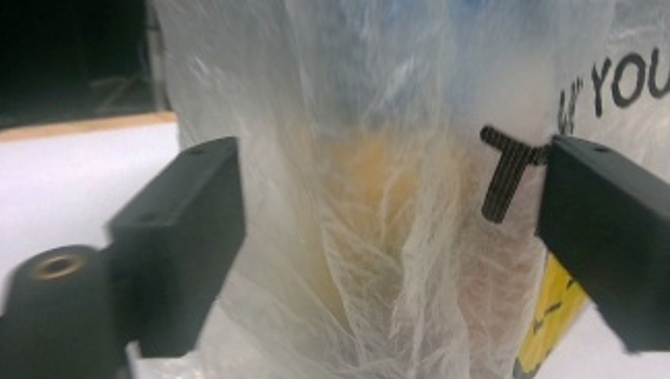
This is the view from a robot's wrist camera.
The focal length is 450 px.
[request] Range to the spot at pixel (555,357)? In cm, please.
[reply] 25.7 centimeters, roughly.
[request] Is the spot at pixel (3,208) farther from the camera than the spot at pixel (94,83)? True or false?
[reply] False
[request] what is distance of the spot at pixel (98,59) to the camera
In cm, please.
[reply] 159.5 centimeters.
